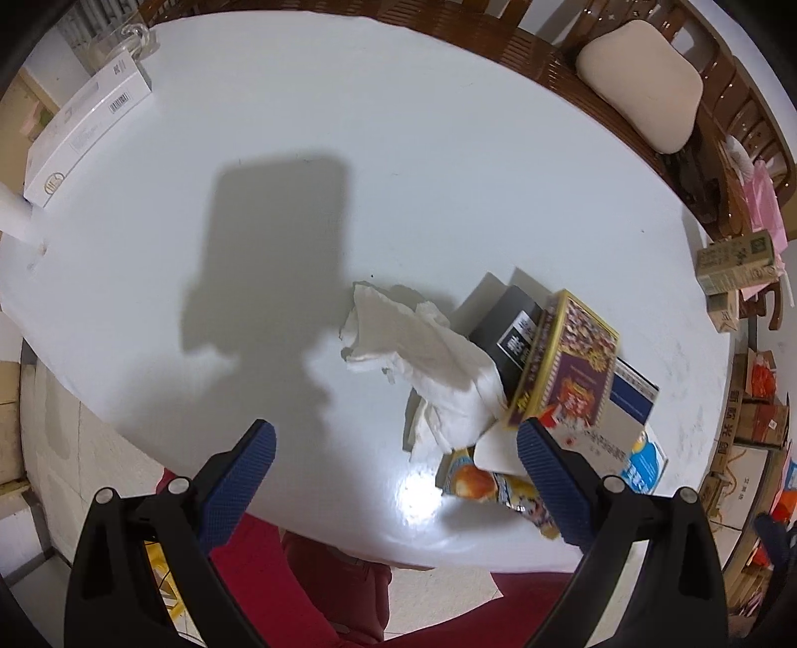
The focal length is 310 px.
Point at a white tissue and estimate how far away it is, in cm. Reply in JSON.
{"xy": [455, 379], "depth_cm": 14.8}
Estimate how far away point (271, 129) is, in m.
0.182
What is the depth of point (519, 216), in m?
0.205
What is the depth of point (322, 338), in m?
0.180
